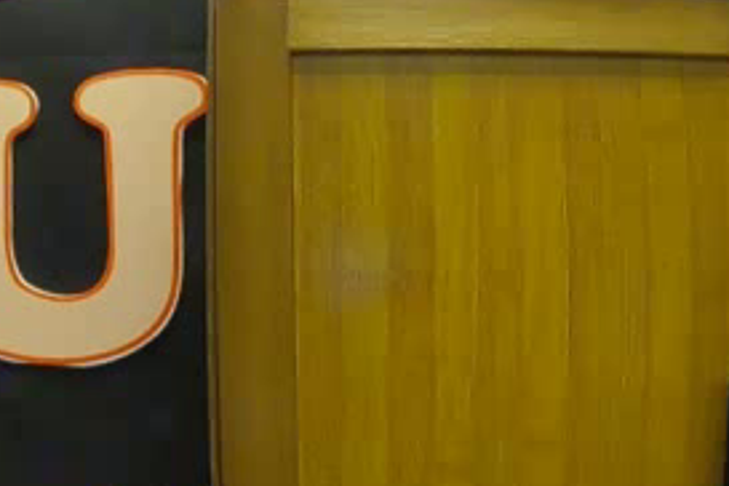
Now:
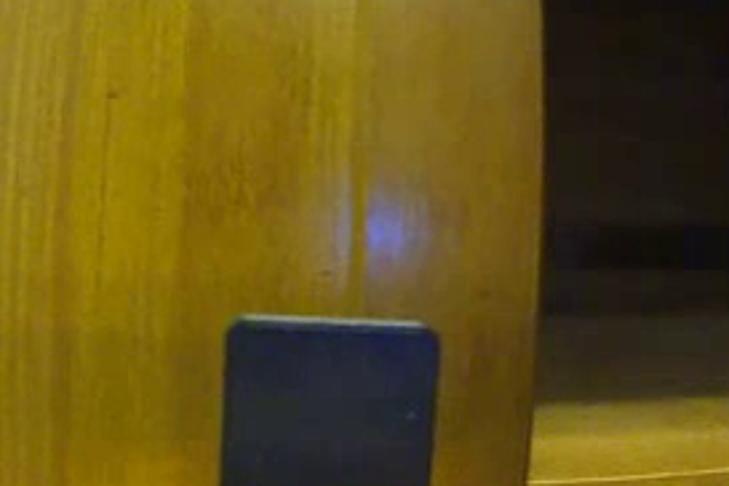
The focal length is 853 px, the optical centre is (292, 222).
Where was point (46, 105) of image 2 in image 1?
[630, 264]
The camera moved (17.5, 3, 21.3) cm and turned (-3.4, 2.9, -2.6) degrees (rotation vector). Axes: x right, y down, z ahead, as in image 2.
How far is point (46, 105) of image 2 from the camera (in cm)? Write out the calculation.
Same point in image 1: (630, 264)
Lens distortion: too large to triangulate
Depth ≈ 15.0 cm
